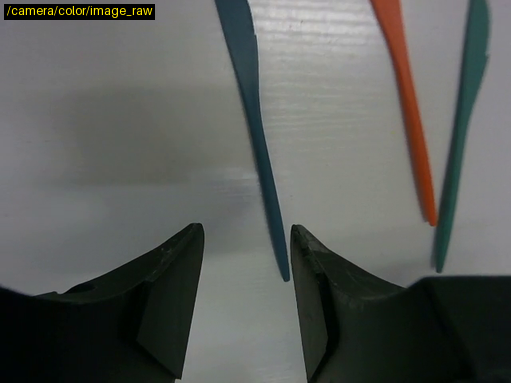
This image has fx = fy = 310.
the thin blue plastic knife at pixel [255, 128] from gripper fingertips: 5.2 centimetres.
